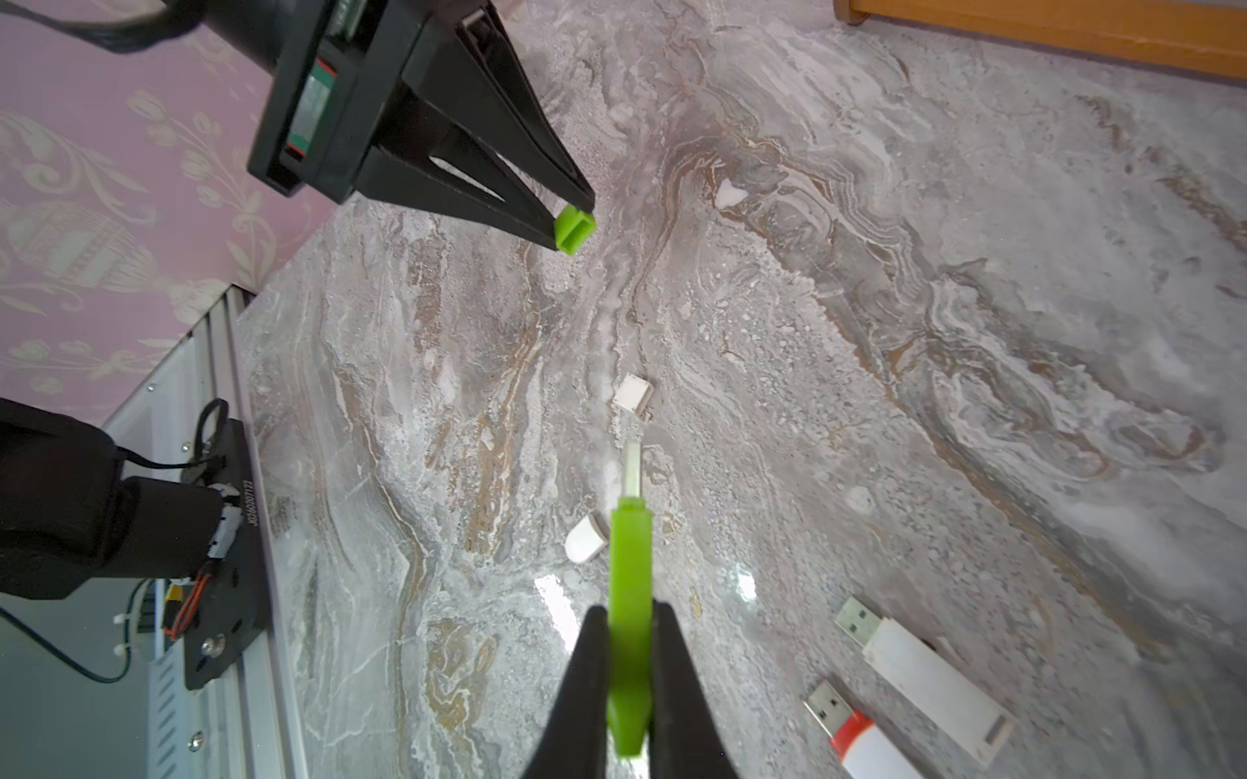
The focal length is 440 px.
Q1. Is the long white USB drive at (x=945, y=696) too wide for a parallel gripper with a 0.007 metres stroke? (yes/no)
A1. yes

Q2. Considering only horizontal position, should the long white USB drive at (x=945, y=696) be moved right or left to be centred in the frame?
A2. left

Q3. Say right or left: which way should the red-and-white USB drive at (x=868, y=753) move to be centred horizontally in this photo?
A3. left

